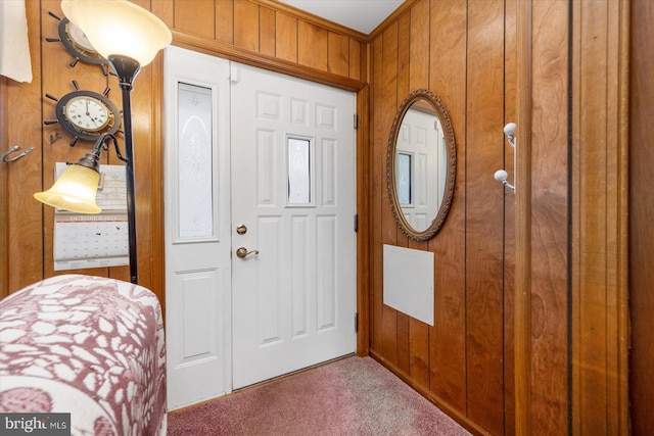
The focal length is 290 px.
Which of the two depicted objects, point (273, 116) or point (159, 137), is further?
point (273, 116)

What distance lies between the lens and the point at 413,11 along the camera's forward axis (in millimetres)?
1750

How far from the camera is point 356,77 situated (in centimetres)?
211

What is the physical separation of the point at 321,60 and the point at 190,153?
1079 mm

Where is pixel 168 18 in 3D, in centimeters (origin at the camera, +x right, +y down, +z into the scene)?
(-85, -106, 153)

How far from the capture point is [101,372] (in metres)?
0.40

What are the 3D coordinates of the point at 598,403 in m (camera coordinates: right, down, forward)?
(0.40, 0.27, 0.42)

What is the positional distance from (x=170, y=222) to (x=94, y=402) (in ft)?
4.49

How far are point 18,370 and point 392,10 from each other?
2304 millimetres

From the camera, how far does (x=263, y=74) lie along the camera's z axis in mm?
1818

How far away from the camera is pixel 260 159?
1812mm

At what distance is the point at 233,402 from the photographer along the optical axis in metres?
1.66

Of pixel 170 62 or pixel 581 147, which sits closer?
pixel 581 147

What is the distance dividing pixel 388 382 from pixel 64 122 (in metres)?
2.26

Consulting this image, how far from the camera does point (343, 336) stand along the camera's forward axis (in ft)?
7.03

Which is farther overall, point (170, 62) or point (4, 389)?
point (170, 62)

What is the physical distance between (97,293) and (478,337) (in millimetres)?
1535

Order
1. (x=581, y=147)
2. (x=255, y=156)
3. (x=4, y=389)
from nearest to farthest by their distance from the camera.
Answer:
1. (x=4, y=389)
2. (x=581, y=147)
3. (x=255, y=156)

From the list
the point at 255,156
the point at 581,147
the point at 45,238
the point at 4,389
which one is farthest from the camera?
the point at 255,156

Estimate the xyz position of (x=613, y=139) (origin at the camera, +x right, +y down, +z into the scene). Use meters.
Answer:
(0.41, -0.11, 0.40)

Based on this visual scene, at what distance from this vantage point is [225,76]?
170 centimetres

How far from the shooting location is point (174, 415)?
1.56 metres

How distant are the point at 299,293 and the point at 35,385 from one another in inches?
66.1
